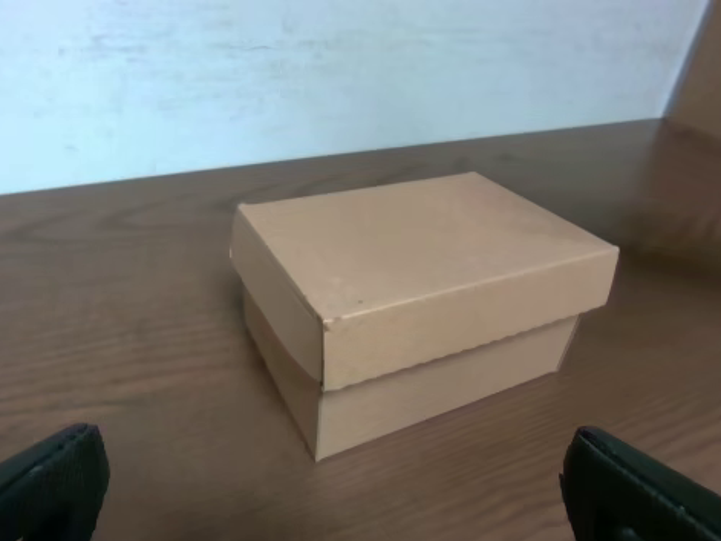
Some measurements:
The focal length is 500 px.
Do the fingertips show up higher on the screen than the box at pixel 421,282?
no
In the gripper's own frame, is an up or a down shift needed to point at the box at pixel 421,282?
down
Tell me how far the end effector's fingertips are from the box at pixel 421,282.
16.9 centimetres
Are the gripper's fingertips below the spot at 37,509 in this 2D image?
no
